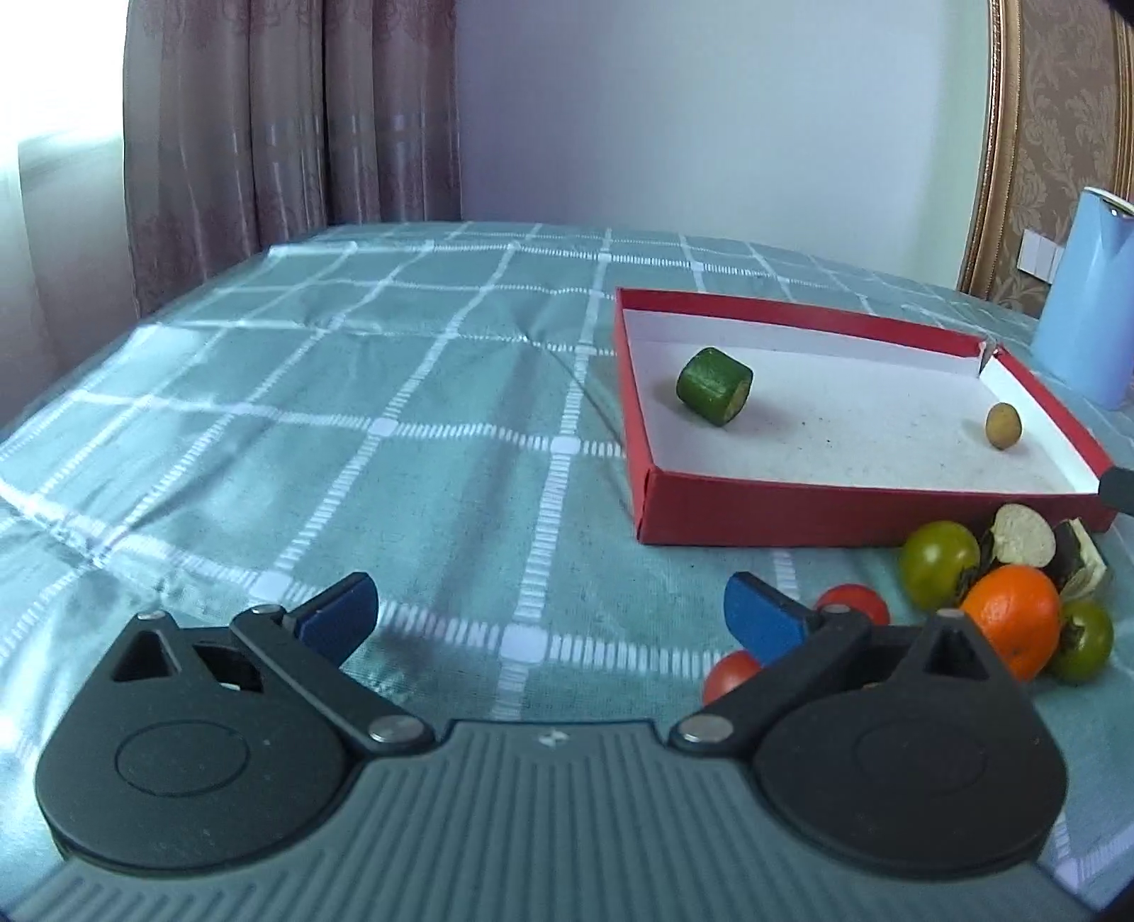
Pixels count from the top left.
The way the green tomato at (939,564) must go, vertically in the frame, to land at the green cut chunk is up.
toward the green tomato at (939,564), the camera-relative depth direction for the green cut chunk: closer
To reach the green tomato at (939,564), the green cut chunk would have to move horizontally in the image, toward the right.
